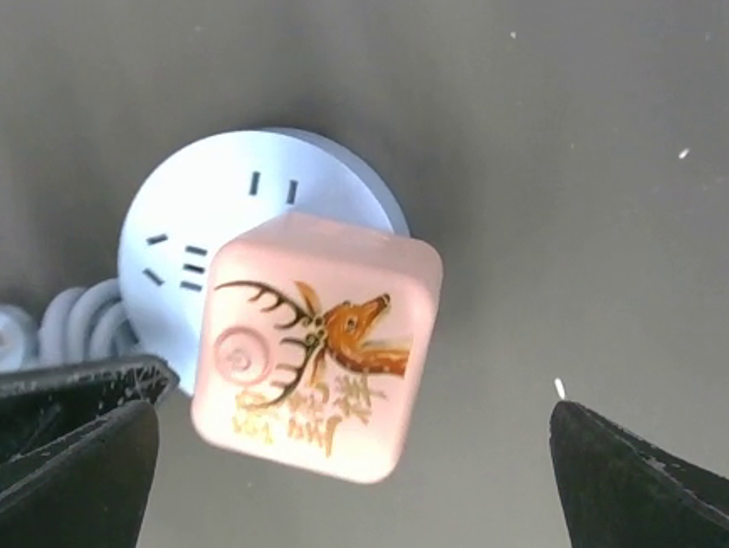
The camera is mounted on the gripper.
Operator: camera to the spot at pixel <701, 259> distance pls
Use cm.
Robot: It's about 22 centimeters away.
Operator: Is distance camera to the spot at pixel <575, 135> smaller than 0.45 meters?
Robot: yep
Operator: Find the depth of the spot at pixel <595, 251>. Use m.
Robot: 0.23 meters.
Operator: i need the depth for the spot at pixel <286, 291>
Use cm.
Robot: The spot at pixel <286, 291> sits about 16 centimeters away.
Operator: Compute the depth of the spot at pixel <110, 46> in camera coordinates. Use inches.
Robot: Approximately 10 inches.
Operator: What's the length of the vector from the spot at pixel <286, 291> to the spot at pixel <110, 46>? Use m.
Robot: Roughly 0.15 meters in a straight line.
